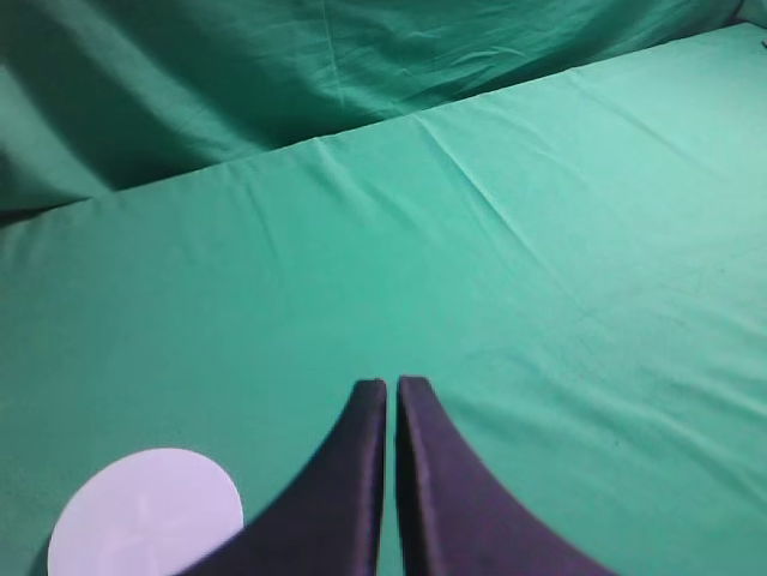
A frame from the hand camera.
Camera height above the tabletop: 386 mm.
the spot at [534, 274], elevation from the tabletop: 0 mm.
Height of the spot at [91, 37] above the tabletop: 159 mm.
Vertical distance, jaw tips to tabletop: 279 mm.
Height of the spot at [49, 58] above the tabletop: 149 mm.
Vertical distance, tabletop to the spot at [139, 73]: 113 mm.
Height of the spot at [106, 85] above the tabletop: 110 mm.
